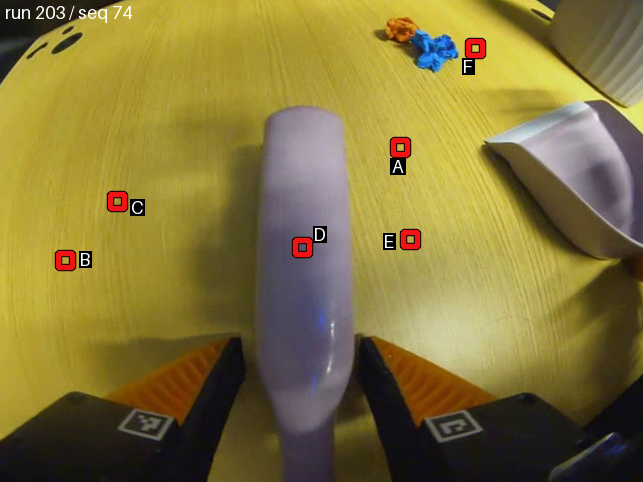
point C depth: 16.8 cm
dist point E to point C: 18.9 cm
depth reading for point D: 11.4 cm
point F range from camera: 23.1 cm
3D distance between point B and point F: 43.0 cm
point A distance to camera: 18.8 cm
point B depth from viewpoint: 15.4 cm
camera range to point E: 17.1 cm
